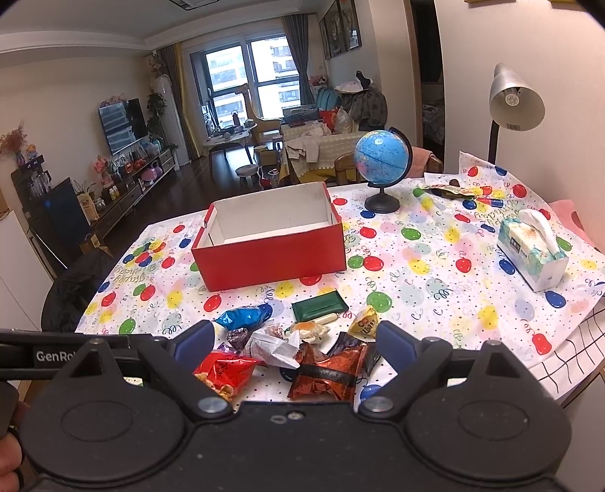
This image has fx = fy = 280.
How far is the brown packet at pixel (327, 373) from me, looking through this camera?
0.31 meters.
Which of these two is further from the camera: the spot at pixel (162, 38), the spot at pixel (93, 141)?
The spot at pixel (162, 38).
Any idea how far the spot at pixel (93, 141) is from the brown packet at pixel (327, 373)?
3.68 meters.
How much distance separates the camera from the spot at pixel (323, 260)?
0.51 meters.
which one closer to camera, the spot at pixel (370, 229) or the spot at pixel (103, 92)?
The spot at pixel (370, 229).
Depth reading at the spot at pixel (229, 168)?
3.74 meters.
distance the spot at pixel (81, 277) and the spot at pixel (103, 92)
3.48 meters.
